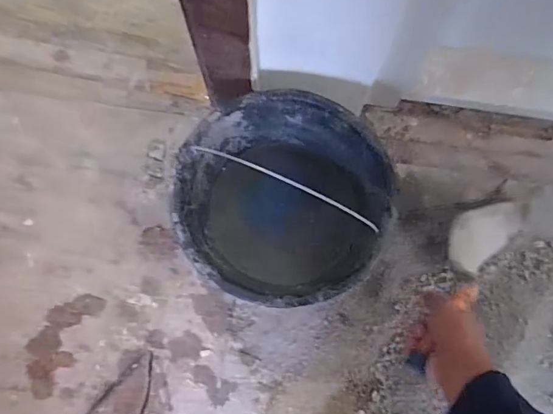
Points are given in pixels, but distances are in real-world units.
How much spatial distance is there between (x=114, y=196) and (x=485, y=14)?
0.893 meters

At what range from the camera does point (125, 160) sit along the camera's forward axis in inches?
29.08

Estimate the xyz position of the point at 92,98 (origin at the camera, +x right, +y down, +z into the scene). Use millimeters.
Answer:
(-301, -178, 754)

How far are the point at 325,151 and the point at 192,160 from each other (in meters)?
0.180

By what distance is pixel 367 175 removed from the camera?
584 millimetres

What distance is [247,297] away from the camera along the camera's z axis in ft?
2.254

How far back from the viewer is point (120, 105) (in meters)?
0.753

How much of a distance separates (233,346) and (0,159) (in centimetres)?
47.0

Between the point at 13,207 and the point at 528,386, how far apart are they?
784 mm

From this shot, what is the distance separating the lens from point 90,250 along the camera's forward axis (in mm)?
709

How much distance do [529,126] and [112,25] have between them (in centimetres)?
77.6

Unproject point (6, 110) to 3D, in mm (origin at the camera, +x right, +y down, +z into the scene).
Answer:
(-438, -157, 751)

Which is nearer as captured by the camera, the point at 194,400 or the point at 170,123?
the point at 194,400

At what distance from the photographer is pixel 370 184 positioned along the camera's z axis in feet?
1.955

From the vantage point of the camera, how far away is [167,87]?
2.501 ft

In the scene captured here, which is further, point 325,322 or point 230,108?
point 325,322

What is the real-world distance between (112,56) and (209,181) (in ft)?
1.071

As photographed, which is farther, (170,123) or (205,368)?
(170,123)

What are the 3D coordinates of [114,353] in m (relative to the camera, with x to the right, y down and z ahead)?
(-0.235, 0.212, 0.674)

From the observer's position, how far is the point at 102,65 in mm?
766

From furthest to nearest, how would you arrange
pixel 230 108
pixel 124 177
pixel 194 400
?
1. pixel 124 177
2. pixel 194 400
3. pixel 230 108

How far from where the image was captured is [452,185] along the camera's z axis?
0.713 m

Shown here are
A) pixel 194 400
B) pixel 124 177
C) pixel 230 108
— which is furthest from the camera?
pixel 124 177
